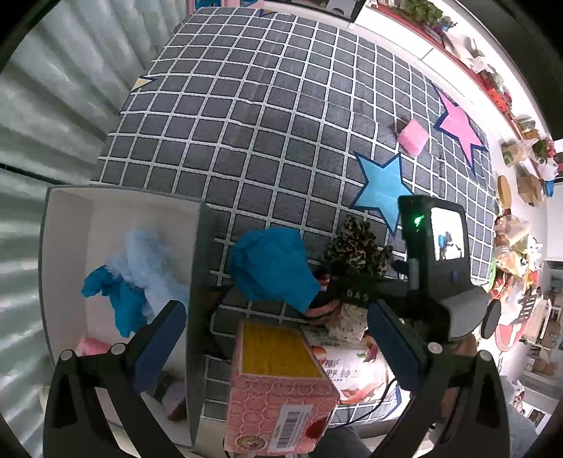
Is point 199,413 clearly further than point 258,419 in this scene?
Yes

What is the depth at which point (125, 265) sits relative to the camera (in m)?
0.193

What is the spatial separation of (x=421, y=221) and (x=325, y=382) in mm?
135

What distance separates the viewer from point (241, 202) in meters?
0.251

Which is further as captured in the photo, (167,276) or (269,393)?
(167,276)

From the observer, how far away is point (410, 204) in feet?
0.438

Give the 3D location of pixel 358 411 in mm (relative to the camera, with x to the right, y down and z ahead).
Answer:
(143, 297, 269)

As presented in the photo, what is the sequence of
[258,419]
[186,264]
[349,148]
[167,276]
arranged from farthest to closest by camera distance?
1. [349,148]
2. [186,264]
3. [167,276]
4. [258,419]

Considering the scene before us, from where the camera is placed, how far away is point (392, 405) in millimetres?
278

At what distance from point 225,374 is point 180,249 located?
0.583 feet

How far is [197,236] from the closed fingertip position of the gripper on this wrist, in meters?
0.076

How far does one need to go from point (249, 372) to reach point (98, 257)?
0.255 meters

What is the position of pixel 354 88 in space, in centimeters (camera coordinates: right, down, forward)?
(12.7, -24.8, 27.2)

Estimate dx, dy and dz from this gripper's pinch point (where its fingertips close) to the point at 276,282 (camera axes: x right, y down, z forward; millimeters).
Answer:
(0, 4, 66)

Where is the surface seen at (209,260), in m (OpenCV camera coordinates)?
(-0.075, 0.022, 0.234)

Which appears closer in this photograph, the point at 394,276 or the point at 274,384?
the point at 274,384

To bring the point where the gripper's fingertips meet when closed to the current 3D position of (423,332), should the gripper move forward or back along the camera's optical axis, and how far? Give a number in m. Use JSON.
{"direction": "back", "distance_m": 0.022}

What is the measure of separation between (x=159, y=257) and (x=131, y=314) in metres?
0.070

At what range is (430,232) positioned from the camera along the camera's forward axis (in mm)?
121

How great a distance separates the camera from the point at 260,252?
0.674ft

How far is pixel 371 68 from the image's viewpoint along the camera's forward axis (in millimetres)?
275

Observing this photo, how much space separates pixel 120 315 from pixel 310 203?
256mm

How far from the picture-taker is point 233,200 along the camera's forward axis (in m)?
0.250

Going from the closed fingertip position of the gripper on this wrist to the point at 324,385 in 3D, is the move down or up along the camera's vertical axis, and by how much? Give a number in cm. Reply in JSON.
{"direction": "down", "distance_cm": 7.1}

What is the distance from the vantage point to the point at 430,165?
0.954 ft

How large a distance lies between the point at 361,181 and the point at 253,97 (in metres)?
0.191

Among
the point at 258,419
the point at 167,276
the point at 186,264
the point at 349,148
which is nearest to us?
the point at 258,419
